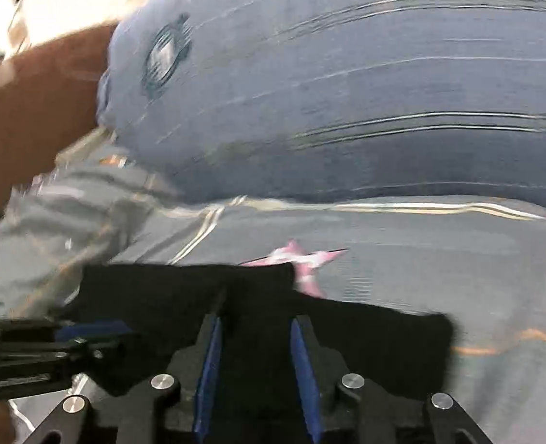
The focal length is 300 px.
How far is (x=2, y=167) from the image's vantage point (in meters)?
0.47

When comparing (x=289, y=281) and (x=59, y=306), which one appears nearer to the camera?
(x=289, y=281)

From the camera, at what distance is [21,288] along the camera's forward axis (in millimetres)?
310

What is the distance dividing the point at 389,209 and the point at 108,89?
0.63m

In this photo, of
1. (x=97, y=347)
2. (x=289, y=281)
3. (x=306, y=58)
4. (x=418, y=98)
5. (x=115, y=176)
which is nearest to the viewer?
(x=97, y=347)

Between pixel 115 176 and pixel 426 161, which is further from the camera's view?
pixel 115 176

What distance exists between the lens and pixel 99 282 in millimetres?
305

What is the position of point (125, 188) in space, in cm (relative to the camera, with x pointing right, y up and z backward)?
(-26.8, 6.5, -49.8)

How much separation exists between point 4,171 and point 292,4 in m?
0.68

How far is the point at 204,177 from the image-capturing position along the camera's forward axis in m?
0.49

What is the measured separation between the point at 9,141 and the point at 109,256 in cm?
43.2

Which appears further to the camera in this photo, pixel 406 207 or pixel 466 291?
pixel 406 207

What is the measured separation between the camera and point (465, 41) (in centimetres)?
25.2

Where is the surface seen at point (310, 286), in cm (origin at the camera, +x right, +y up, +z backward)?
(3.2, -5.4, -24.9)

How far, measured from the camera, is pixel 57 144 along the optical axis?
58.3 cm

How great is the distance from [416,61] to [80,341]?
0.42m

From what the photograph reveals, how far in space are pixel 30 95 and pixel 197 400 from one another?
2.649 ft

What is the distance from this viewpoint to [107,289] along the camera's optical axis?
0.29 metres

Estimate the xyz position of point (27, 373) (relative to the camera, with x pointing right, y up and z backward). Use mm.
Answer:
(-112, -67, -88)

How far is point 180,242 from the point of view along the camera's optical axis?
0.40 metres

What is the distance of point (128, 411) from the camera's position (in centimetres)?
5.8

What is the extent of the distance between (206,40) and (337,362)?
1.607ft

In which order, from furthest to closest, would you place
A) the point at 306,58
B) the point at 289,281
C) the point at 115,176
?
the point at 115,176
the point at 306,58
the point at 289,281
